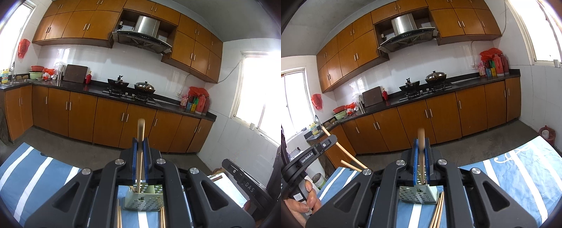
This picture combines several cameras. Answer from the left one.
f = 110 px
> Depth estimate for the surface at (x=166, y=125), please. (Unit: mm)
approx. 1460 millimetres
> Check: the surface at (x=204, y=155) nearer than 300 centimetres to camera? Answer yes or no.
yes
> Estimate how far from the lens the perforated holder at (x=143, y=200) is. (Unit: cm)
approx. 21.4 centimetres
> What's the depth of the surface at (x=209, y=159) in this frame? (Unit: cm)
approx. 151.6 centimetres
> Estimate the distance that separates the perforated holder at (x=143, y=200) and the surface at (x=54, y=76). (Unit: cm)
approx. 207.3 centimetres
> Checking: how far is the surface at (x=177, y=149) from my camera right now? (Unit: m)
approx. 1.650 metres
